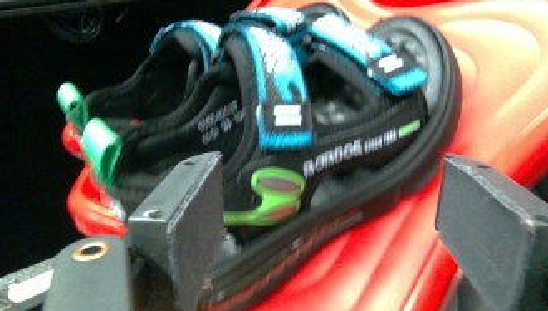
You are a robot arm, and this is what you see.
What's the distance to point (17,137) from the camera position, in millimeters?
approx. 1054 millimeters
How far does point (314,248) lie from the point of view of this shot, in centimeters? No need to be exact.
approx. 17 centimeters
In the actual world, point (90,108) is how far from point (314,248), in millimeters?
approx. 131 millimeters
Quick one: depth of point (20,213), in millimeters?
approx. 1158 millimeters
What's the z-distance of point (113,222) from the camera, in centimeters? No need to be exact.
approx. 24 centimeters
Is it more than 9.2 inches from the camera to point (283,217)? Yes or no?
no
